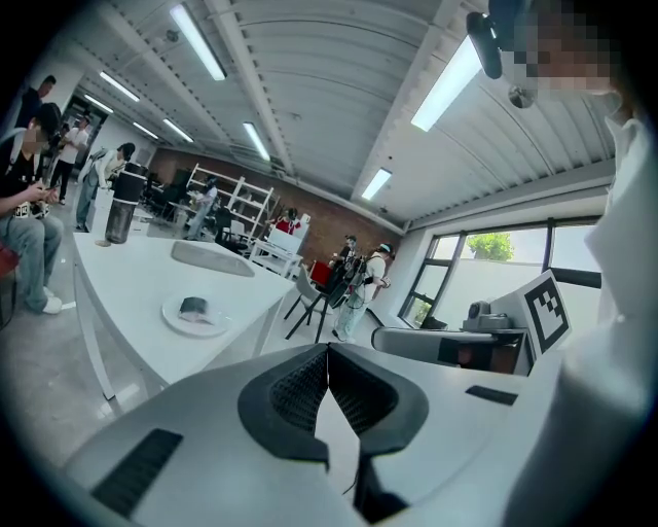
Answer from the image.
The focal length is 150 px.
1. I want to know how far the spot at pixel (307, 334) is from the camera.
1.871 m
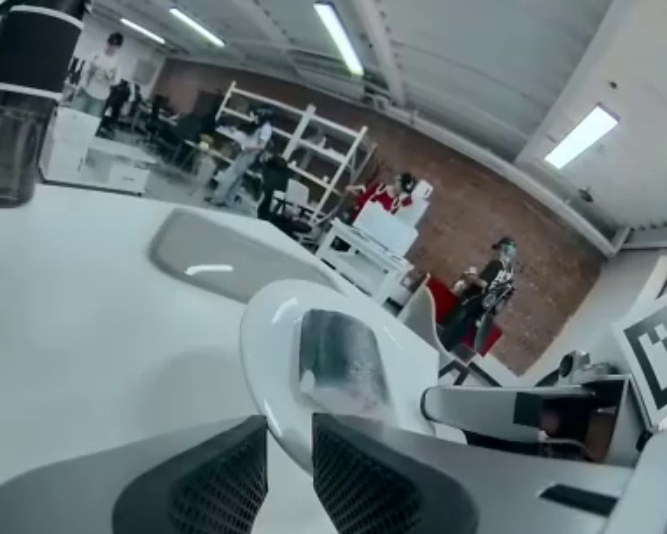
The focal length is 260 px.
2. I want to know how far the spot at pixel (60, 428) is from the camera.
0.084 m
